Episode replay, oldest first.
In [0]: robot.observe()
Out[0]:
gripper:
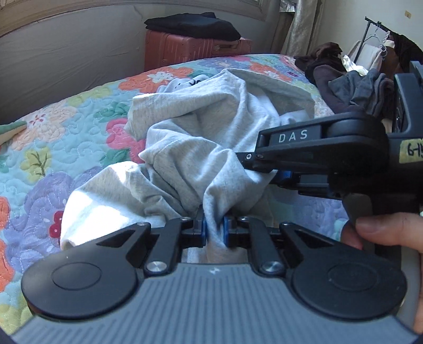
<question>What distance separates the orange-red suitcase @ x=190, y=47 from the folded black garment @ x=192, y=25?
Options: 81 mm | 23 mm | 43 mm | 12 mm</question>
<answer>81 mm</answer>
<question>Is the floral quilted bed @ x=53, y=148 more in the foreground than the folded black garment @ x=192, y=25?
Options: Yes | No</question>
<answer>Yes</answer>
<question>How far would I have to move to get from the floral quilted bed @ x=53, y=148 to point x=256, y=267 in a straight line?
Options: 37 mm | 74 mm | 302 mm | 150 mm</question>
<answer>302 mm</answer>
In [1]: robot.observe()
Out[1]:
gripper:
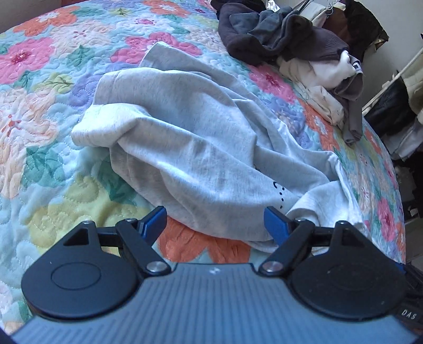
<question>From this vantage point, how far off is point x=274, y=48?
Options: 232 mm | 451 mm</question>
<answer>451 mm</answer>
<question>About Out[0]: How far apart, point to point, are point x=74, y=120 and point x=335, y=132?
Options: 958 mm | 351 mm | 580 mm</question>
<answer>351 mm</answer>
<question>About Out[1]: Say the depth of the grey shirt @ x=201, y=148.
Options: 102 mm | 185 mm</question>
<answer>185 mm</answer>
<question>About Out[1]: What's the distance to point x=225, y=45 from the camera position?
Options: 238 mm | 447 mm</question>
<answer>447 mm</answer>
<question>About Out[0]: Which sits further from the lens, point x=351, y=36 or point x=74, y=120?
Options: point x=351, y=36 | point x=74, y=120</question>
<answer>point x=351, y=36</answer>
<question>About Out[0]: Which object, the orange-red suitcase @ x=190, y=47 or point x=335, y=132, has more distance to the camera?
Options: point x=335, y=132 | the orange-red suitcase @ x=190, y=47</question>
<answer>the orange-red suitcase @ x=190, y=47</answer>
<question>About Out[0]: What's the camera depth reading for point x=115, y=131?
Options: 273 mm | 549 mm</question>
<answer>273 mm</answer>
